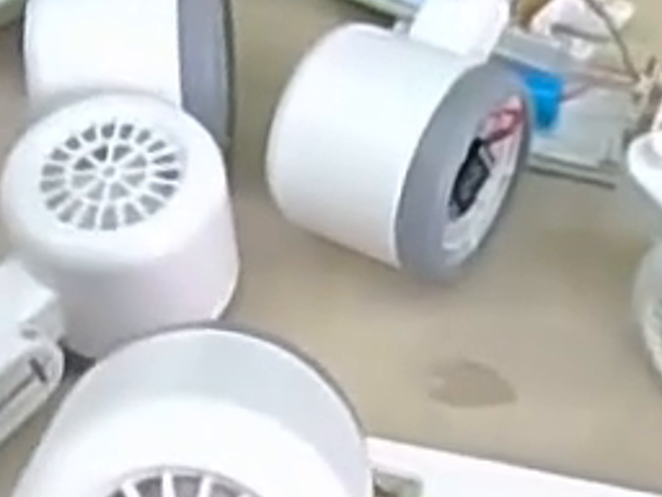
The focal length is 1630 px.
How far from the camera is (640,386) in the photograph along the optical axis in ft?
1.386

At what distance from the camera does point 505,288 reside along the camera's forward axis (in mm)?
446

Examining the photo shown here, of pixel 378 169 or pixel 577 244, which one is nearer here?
pixel 378 169

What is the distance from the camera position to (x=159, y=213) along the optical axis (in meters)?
0.404

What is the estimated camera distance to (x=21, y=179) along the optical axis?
410mm

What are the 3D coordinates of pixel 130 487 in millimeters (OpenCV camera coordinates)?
(-31, 37, 250)

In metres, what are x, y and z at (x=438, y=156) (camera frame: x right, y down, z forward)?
(0.027, -0.023, 0.408)

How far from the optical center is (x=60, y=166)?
412 millimetres

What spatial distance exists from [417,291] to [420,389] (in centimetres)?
3.4

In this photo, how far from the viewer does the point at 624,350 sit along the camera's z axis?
0.430 m

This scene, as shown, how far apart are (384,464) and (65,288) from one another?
0.090 metres

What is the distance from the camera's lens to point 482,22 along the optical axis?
17.28 inches

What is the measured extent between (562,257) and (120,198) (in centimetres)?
12.6

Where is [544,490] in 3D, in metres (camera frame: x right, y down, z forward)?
(0.052, 0.059, 0.402)

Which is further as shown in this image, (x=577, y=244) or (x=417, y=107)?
(x=577, y=244)

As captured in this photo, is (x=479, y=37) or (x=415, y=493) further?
(x=479, y=37)

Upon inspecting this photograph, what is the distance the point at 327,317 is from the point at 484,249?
0.050m

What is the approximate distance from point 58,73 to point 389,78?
90 mm

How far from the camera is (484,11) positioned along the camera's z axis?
0.439 meters

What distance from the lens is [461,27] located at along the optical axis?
43.7cm

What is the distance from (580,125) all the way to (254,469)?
24.1cm
